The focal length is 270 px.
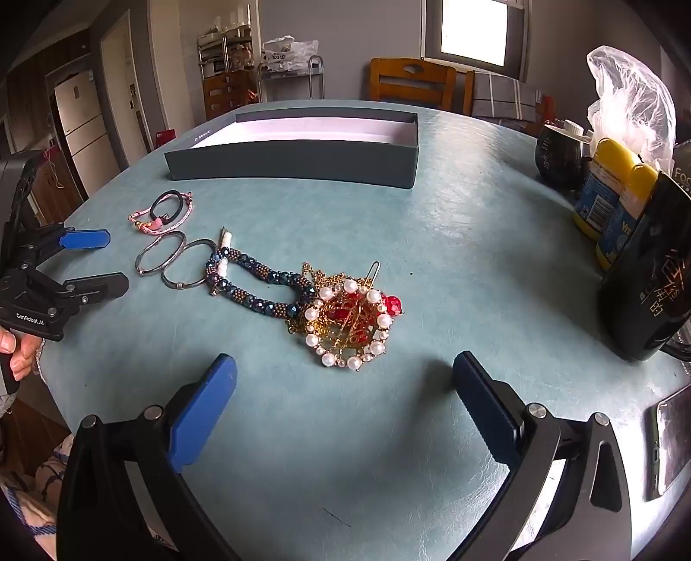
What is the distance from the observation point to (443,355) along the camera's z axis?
0.118m

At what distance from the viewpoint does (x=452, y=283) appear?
0.149m

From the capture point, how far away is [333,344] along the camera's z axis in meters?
0.123

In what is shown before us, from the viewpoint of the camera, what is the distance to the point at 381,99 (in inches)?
42.68

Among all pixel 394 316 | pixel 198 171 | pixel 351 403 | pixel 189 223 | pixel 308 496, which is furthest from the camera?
pixel 198 171

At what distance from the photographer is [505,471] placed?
0.076 meters

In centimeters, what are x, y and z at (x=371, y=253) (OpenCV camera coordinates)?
(1.9, -1.9, 16.8)

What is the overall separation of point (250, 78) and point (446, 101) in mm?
1277

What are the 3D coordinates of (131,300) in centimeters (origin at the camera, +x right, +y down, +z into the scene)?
(-14.9, 1.2, 14.4)

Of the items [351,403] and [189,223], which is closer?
[351,403]

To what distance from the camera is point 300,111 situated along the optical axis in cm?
33.5

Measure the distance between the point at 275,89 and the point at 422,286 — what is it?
1685mm

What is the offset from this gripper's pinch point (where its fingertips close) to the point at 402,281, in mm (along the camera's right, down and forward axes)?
(34, -38, 22)

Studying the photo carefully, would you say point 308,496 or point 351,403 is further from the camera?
point 351,403

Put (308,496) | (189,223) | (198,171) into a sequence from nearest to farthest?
(308,496) < (189,223) < (198,171)

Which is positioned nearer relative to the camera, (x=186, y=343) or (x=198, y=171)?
(x=186, y=343)

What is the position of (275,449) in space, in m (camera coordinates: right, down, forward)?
(-0.027, 0.068, 0.091)

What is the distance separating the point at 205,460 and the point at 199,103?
2885 mm

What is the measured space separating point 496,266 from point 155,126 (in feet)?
9.303

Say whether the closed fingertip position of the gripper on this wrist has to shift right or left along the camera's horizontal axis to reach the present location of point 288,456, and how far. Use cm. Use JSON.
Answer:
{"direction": "left", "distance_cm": 2.3}

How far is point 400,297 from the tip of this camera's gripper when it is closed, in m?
0.044

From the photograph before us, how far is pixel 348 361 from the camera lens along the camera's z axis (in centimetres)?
11.2

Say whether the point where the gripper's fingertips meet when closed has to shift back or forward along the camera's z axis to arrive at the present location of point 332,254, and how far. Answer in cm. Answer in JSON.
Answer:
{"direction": "forward", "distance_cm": 3.8}

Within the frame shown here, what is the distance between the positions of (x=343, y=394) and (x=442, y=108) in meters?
1.303

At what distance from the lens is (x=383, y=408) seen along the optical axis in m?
0.103

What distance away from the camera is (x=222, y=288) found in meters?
0.143

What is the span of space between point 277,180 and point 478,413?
251mm
